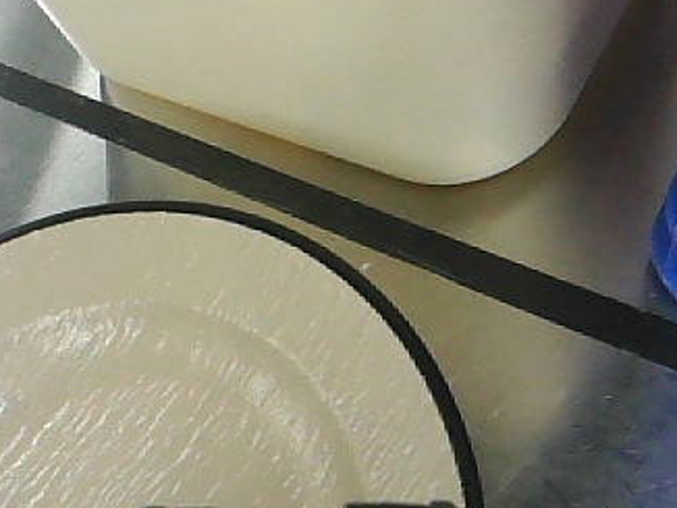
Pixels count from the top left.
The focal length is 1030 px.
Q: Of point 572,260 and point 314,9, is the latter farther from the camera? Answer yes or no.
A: No.
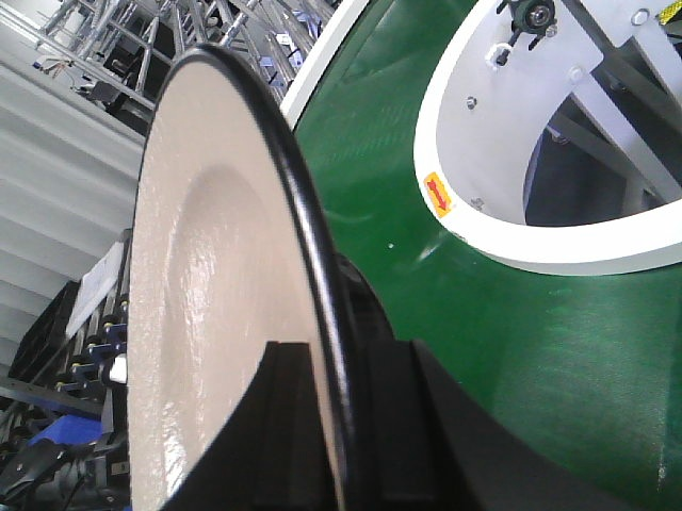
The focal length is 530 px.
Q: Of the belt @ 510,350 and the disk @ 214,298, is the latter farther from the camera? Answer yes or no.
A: No.
